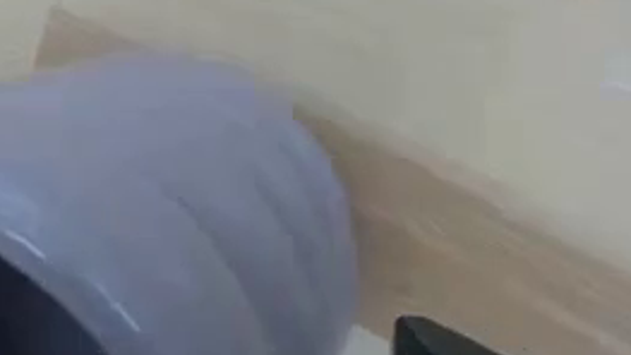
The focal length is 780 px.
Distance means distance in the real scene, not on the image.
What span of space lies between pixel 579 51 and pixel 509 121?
1.9 centimetres

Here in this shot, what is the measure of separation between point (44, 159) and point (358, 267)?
0.104 m

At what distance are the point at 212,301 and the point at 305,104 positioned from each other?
8.9cm

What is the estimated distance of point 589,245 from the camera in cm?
16.9

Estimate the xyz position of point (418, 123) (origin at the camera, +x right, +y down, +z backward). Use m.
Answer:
(0.021, -0.011, -0.169)

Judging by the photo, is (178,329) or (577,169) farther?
(577,169)

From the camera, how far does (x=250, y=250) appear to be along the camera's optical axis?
4.24 inches

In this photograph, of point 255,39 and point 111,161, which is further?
point 255,39

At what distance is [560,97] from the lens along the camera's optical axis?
164 mm

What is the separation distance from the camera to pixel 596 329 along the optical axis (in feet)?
0.566

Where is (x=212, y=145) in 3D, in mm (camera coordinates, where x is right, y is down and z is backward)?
(-16, -5, -120)

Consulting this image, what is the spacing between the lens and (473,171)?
0.169 metres

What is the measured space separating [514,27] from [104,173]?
103mm

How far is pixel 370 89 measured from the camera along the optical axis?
169 millimetres

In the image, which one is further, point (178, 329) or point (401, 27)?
point (401, 27)

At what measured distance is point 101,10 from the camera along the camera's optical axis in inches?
6.81

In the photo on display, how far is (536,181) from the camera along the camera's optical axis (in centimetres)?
16.8

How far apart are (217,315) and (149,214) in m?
0.014

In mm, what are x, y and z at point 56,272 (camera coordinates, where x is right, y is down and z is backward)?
(-25, 9, -73)

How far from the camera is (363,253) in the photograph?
176 mm

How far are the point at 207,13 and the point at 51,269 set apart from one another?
107 mm
